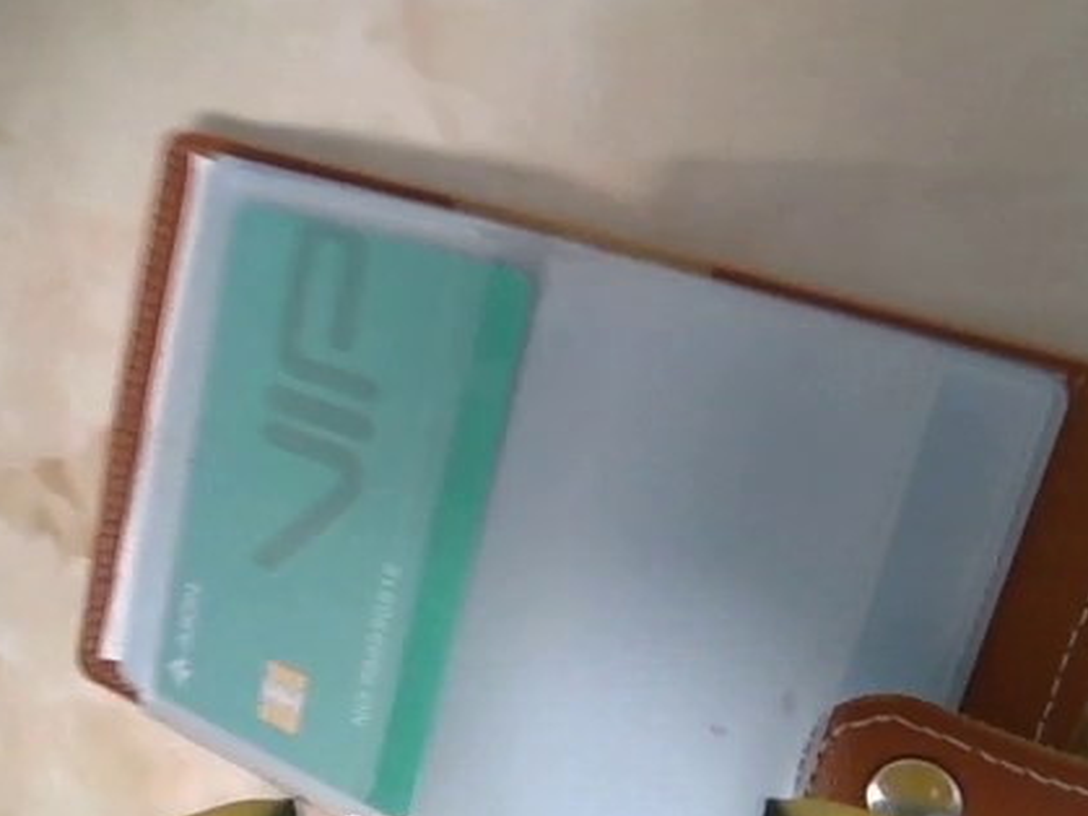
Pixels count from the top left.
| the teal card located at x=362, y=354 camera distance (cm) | 15 |
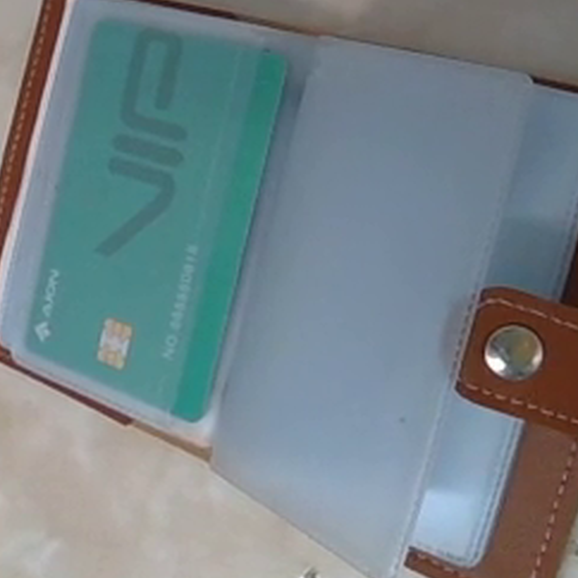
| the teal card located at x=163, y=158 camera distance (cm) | 22 |
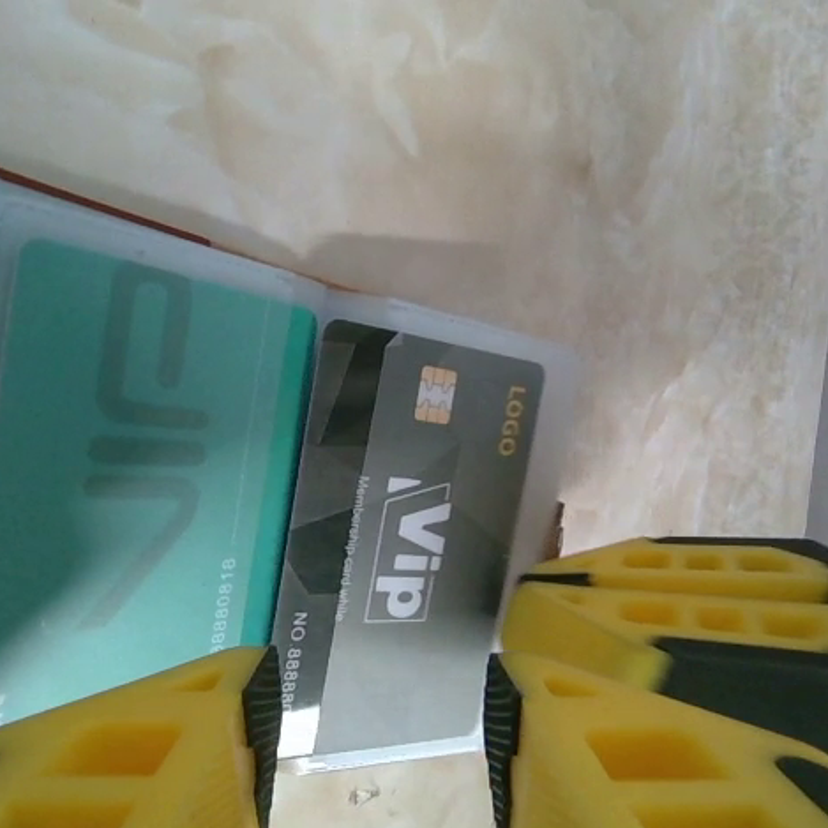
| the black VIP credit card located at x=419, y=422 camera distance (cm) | 14 |
